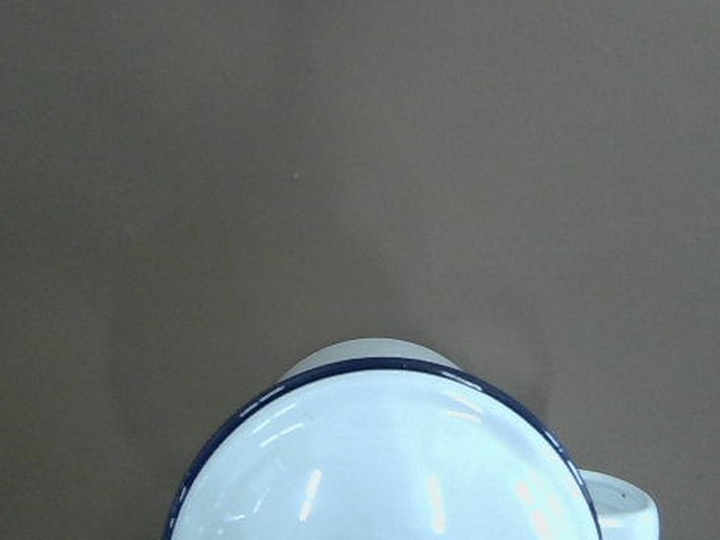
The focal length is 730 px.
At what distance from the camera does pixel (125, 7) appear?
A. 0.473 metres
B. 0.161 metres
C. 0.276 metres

C

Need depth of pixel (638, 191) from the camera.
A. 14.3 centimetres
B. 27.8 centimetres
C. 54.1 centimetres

B

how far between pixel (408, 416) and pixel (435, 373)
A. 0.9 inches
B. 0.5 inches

B

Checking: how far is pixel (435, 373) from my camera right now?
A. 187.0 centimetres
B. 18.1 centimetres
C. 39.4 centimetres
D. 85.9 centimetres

B

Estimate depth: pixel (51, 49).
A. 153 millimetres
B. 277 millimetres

B

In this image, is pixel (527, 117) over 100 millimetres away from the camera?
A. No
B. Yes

B

